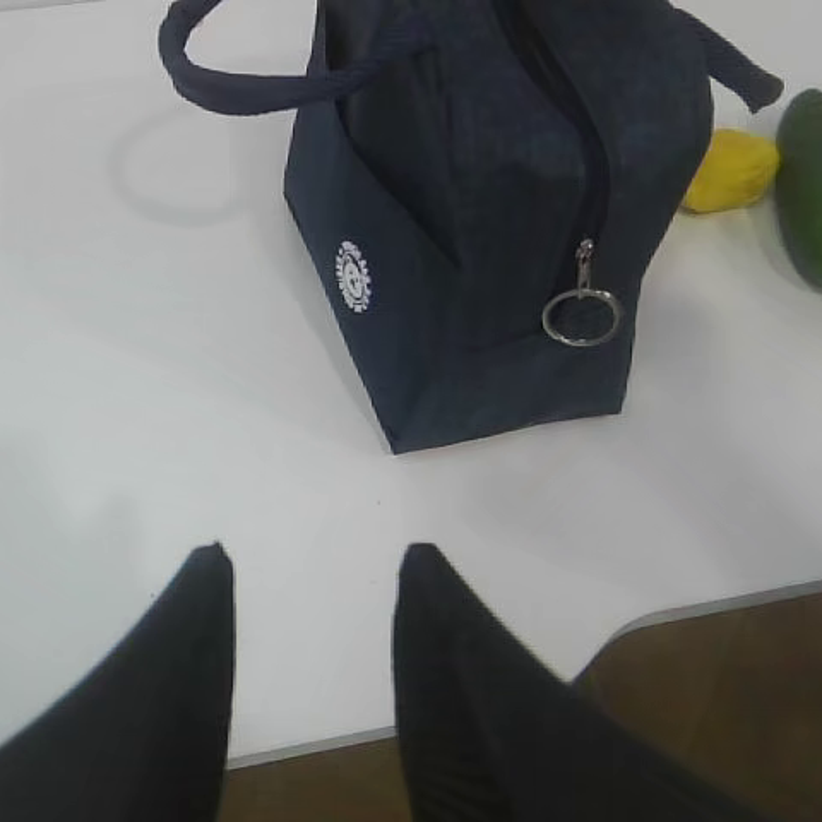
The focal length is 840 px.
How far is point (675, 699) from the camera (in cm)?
34.5
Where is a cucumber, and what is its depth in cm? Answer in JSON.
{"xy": [809, 196], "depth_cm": 49.1}
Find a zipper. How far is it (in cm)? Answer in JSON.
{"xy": [531, 50], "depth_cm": 31.8}
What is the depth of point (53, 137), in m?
0.569
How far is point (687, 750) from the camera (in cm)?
33.5
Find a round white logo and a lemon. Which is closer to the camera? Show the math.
Round white logo: pixel (353, 274), depth ≈ 39.0 cm
Lemon: pixel (733, 178), depth ≈ 49.8 cm
Compare the depths: 39.0 < 49.8
Closer to the camera: round white logo
